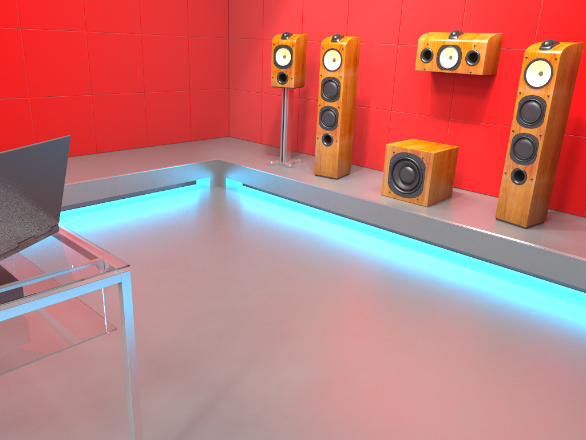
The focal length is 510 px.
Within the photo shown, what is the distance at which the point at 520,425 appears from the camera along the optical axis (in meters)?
1.77

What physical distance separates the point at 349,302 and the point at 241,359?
28.2 inches

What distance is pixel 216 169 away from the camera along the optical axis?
14.5 ft

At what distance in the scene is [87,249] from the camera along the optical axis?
135cm

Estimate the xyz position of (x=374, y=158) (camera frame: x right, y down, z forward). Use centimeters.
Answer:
(68, -52, 425)

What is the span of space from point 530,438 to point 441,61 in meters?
2.51

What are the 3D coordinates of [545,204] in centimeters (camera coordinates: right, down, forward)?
(152, -9, 305)

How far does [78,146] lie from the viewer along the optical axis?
430 cm

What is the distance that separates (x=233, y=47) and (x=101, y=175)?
2141 millimetres

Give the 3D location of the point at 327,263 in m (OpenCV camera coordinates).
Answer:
(0.21, 0.26, 3.01)

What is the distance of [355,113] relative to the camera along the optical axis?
14.1ft

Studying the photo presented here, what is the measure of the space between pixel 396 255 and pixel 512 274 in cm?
68

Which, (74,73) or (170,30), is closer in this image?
(74,73)

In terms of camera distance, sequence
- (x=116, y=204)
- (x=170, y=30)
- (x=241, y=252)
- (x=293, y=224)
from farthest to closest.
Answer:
1. (x=170, y=30)
2. (x=116, y=204)
3. (x=293, y=224)
4. (x=241, y=252)

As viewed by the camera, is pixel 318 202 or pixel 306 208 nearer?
pixel 318 202

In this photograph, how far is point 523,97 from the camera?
2.86 metres

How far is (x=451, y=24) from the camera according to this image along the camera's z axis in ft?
11.7

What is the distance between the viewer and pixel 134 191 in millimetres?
3895

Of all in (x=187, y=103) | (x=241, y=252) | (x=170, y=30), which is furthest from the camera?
(x=187, y=103)

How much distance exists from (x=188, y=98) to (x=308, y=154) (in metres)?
1.32

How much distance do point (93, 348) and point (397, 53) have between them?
303cm

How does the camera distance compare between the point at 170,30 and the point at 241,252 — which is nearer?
the point at 241,252

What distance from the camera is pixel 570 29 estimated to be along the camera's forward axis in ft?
10.1
